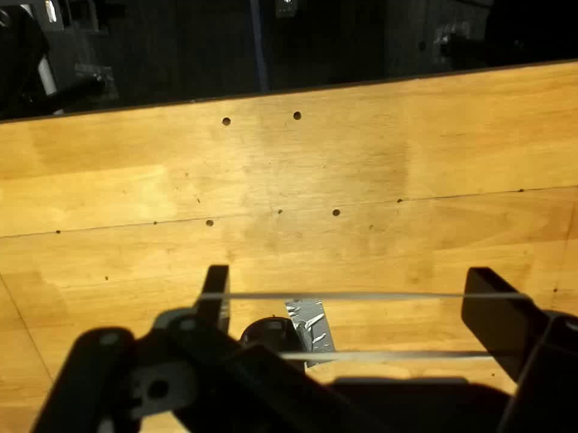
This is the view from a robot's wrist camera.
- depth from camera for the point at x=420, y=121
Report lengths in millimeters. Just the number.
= 503
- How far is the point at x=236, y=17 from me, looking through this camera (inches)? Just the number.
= 49.7
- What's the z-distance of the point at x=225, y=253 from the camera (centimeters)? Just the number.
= 57.5
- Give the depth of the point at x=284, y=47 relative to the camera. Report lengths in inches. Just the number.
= 51.3
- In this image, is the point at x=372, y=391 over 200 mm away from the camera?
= No.
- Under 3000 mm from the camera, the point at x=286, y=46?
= Yes.
